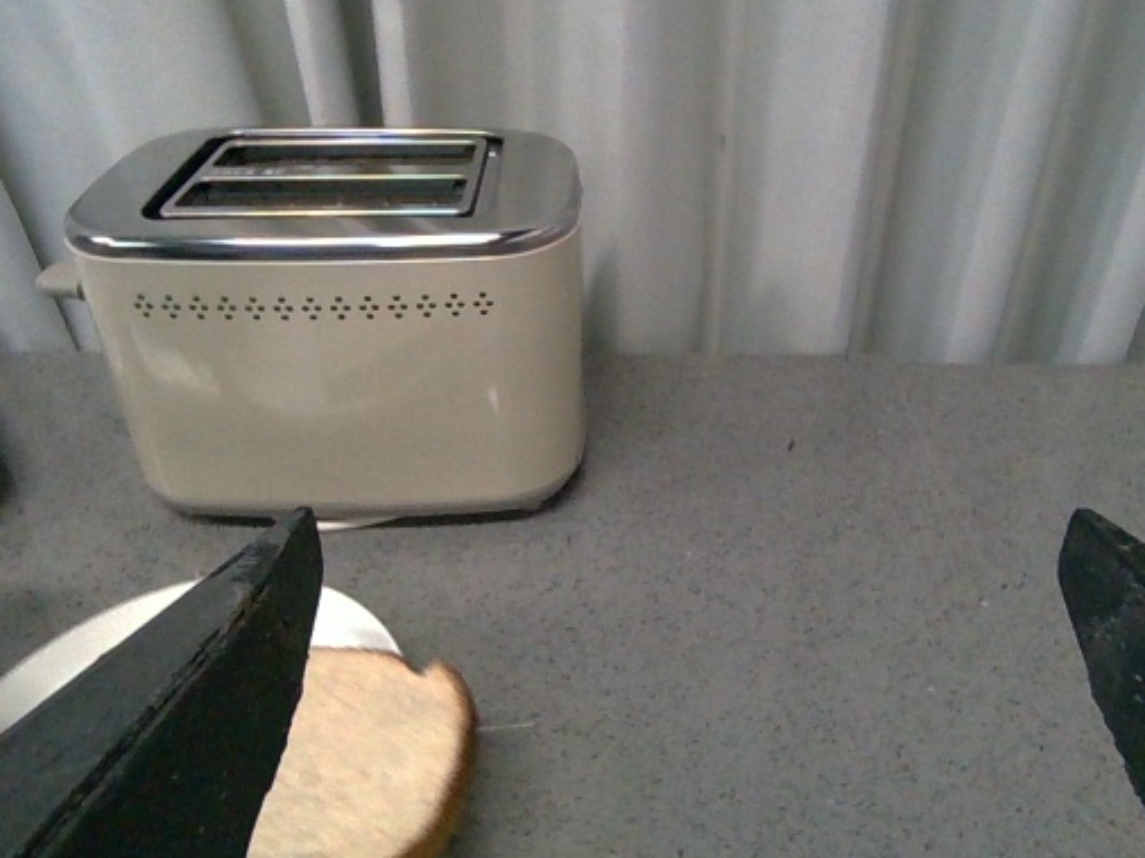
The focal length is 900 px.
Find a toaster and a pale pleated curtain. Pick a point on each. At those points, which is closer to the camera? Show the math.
Toaster: pixel (338, 322), depth: about 42.8 cm
Pale pleated curtain: pixel (890, 50), depth: about 55.8 cm
Comparison: 42.8 < 55.8
Closer to the camera: toaster
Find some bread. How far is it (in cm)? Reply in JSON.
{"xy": [360, 759], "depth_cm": 33.6}
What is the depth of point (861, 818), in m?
0.363
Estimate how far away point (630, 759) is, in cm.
38.5
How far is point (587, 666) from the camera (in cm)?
42.8
